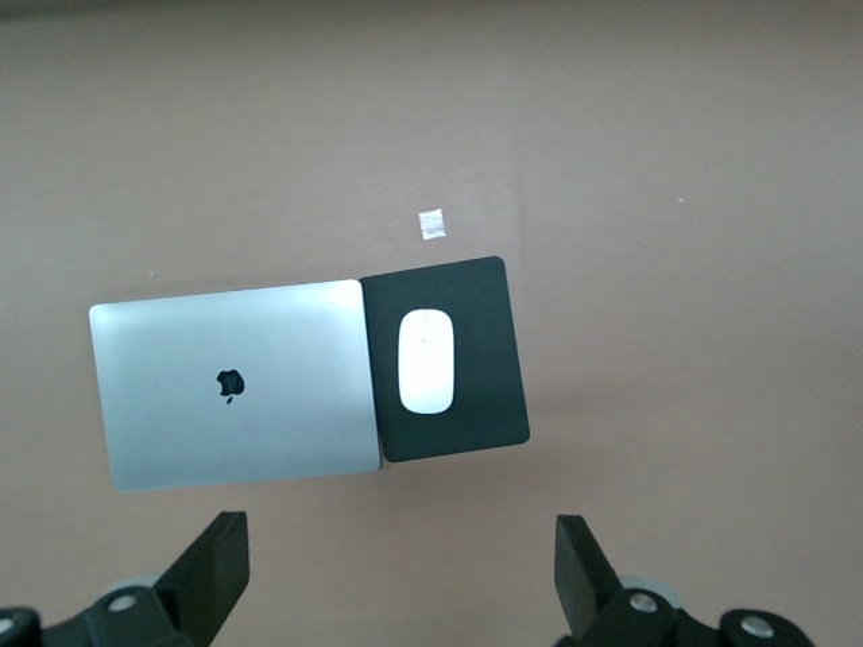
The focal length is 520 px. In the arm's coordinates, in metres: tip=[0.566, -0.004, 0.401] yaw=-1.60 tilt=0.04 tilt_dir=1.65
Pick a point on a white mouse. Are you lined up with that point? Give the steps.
White mouse: at (426, 356)
Spot straight below the gripper: (443, 352)
Offset right in the image ≈ -0.018 m
Offset up in the image ≈ -0.004 m
Image right, in the arm's axes = (cos(yaw), sin(yaw)) = (cos(-1.60), sin(-1.60)) = (-0.029, -1.000)
Image up, in the arm's axes = (-sin(yaw), cos(yaw)) = (1.000, -0.029)
Move = offset right × image right + offset up × image up = -0.018 × (-0.029, -1.000) + (-0.004) × (1.000, -0.029) = (-0.003, 0.018) m
Goal = tip + move = (0.566, -0.004) + (-0.003, 0.018) = (0.563, 0.014) m
Distance to move = √((-0.003)² + 0.018²) = 0.018 m
Lined up (within 0.02 m)? 0.018 < 0.02, so yes
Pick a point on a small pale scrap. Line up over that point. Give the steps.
Small pale scrap: at (433, 228)
Spot straight below the gripper: (443, 352)
Offset right in the image ≈ -0.008 m
Offset up in the image ≈ 0.133 m
Image right, in the arm's axes = (cos(yaw), sin(yaw)) = (cos(-1.60), sin(-1.60)) = (-0.029, -1.000)
Image up, in the arm's axes = (-sin(yaw), cos(yaw)) = (1.000, -0.029)
Move = offset right × image right + offset up × image up = -0.008 × (-0.029, -1.000) + 0.133 × (1.000, -0.029) = (0.133, 0.004) m
Goal = tip + move = (0.566, -0.004) + (0.133, 0.004) = (0.699, 0.000) m
Distance to move = √(0.133² + 0.004²) = 0.133 m
Already lined up (within 0.02 m)? 0.133 ≥ 0.02, so no
